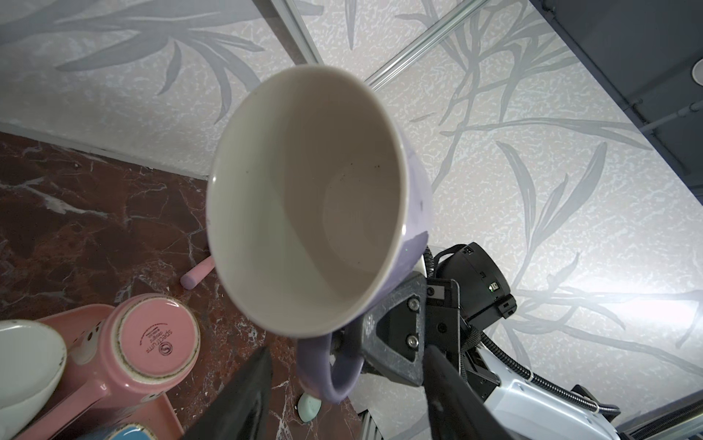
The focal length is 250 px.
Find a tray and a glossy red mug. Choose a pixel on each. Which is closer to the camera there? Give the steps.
Tray: pixel (69, 323), depth ≈ 26.9 cm
Glossy red mug: pixel (130, 356), depth ≈ 20.0 cm
Compare the depths: 20.0 < 26.9
Closer to the camera: glossy red mug
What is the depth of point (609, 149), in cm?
60.1
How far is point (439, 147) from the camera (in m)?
0.69
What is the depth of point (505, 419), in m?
0.27
